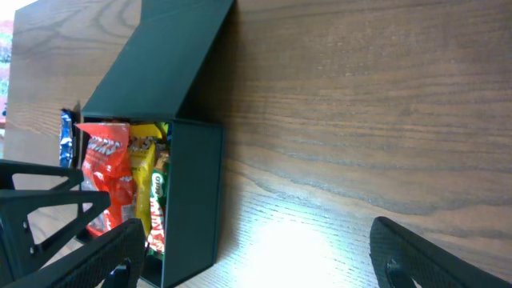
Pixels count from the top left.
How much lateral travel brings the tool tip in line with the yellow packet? 5.6 in left
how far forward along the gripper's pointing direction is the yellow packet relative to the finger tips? 9.4 in
